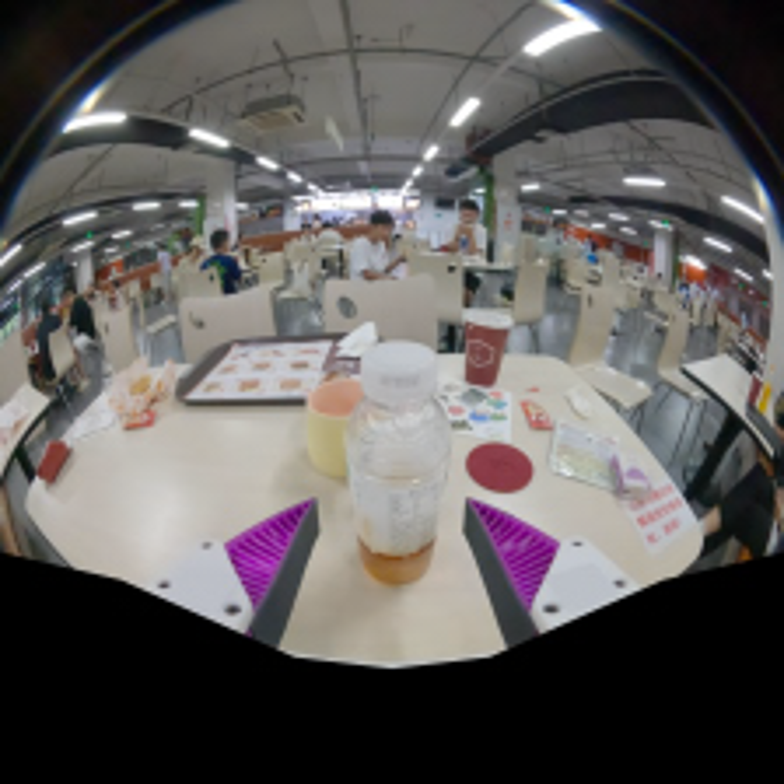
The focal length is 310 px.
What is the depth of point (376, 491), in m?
0.169
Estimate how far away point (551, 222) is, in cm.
605.9
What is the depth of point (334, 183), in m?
6.502
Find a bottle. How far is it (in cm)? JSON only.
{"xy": [397, 439], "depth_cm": 15.9}
